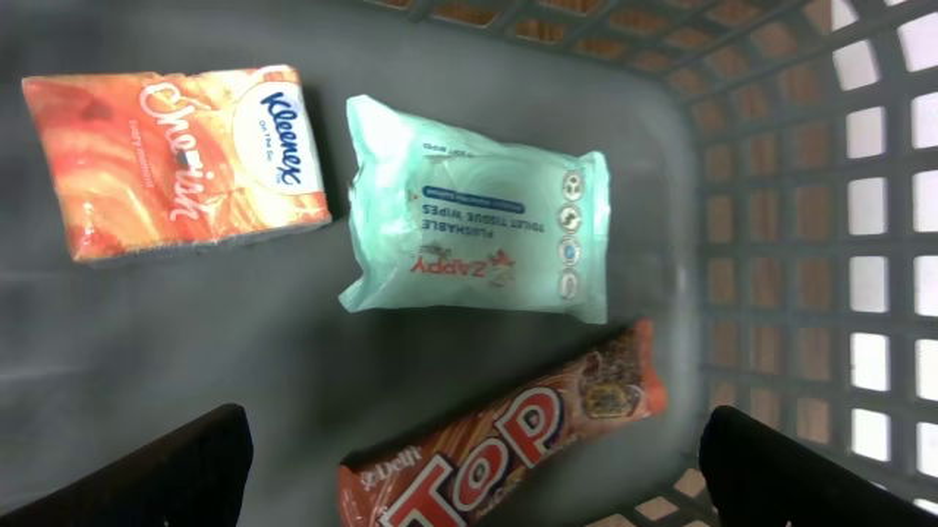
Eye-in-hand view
How far does the TCP still need to travel forward to reach the level of the green packet? (Unit: mm) 116 mm
How far does the red snack pack near (434, 483) sit from the gripper fingertips? (Unit: mm) 109 mm
How do I reposition the tool tip sideways and up or down so it's aimed at the green packet? (Unit: mm) Right by 4 mm, up by 1 mm
